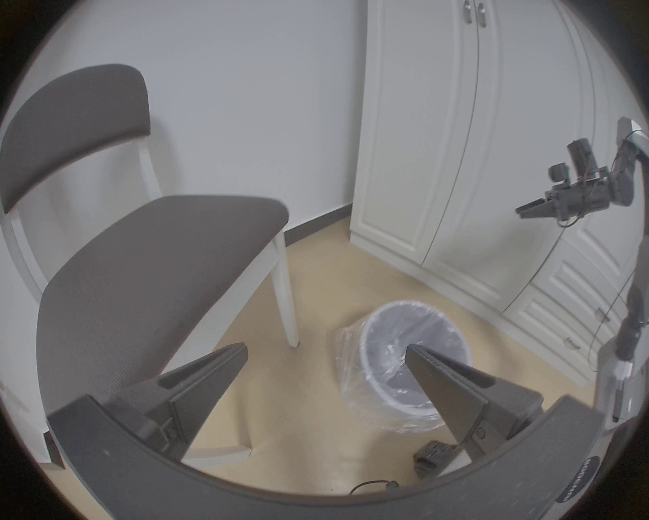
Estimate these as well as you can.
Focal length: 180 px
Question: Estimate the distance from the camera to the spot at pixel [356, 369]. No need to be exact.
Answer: 271 mm

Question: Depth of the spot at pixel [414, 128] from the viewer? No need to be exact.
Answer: 460 mm

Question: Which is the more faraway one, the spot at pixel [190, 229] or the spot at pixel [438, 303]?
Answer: the spot at pixel [438, 303]

